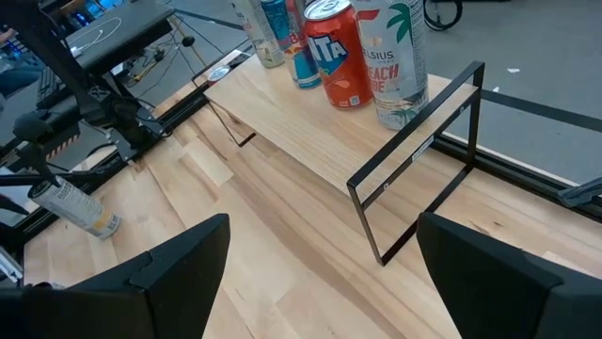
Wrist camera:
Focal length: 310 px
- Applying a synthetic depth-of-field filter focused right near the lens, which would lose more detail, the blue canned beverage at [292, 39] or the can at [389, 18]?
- The blue canned beverage.
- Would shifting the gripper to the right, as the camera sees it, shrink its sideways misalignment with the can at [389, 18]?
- Yes.
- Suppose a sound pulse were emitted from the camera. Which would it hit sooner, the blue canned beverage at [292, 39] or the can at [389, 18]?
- The can.
